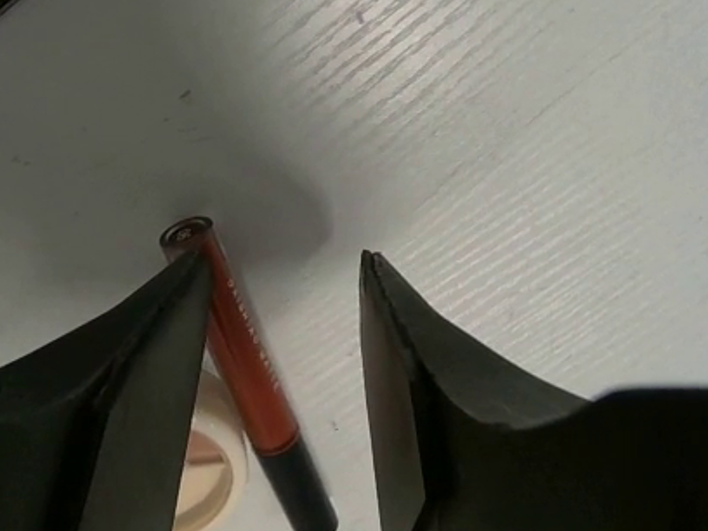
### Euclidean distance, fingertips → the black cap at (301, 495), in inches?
Roughly 3.2 inches.

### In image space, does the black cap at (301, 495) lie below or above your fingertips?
Below.

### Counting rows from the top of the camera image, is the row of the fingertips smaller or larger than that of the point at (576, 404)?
Smaller.

